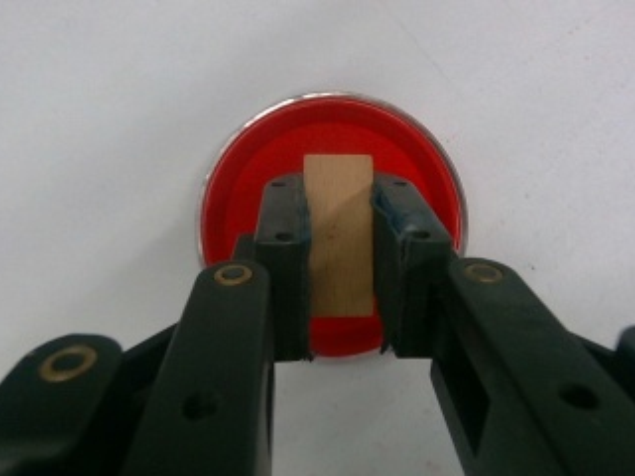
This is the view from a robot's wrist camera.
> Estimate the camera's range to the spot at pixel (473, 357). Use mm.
Estimated at 67mm.
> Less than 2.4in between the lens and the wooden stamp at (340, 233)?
No.
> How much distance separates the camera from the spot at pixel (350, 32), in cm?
Approximately 14.1cm.
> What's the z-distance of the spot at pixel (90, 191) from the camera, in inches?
About 5.9in from the camera.
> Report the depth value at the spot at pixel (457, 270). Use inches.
About 3.1in.
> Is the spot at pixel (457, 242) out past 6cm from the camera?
Yes.
